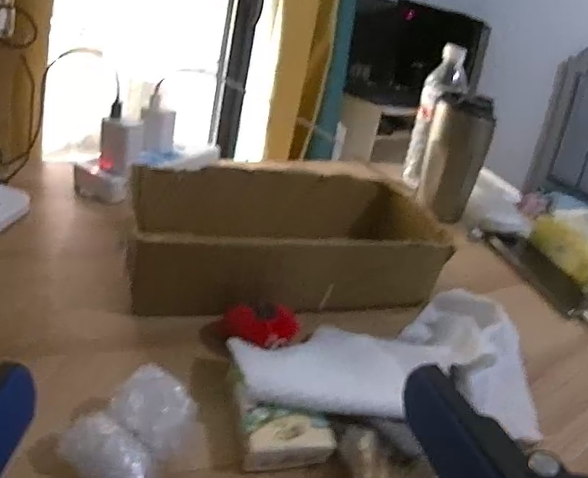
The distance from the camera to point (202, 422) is 23.5cm.
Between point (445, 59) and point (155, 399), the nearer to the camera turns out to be point (155, 399).
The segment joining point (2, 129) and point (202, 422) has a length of 41.0cm.
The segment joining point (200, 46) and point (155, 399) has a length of 166.2cm.
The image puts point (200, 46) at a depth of 160.7cm.
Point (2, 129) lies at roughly 42.1cm from the camera.
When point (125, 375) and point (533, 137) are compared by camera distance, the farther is point (533, 137).
